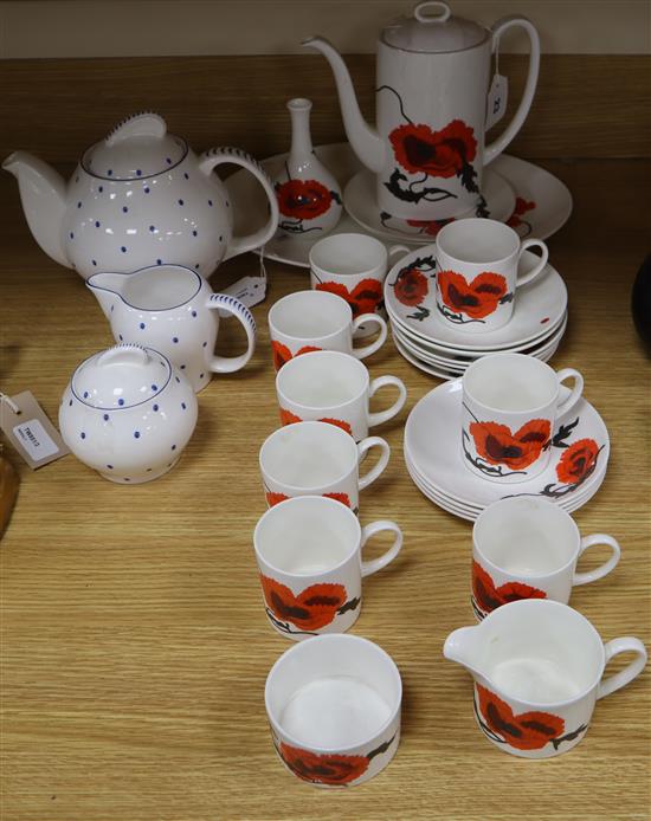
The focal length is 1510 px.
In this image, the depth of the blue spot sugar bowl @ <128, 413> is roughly 42 inches.
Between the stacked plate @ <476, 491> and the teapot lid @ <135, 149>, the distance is 15 inches.
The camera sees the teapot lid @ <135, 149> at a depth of 46 inches.
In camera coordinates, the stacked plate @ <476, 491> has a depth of 42 inches.
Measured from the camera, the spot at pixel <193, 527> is 42 inches away.
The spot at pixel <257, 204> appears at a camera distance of 53 inches.
